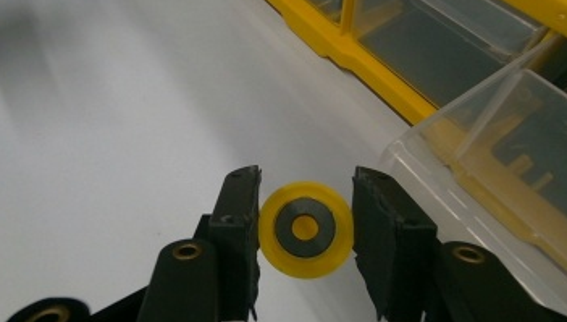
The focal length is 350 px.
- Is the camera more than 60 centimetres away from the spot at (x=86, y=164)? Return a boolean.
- false
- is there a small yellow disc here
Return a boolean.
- true
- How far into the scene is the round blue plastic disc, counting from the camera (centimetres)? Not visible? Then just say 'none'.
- none
